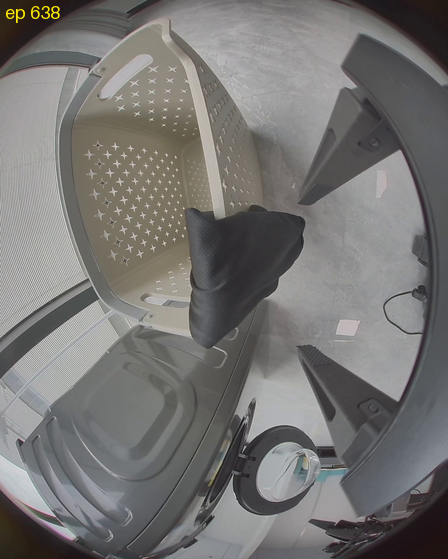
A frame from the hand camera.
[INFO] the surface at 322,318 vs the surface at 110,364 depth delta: 6.0 in
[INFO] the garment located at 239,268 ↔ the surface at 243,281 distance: 0.5 in
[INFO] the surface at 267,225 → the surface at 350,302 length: 18.1 in
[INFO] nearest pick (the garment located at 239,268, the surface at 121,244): the garment located at 239,268
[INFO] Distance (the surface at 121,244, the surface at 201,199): 10.9 in
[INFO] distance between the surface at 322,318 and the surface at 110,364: 26.0 in
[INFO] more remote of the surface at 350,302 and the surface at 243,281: the surface at 350,302
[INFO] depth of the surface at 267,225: 5.5 in
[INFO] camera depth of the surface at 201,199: 16.8 in
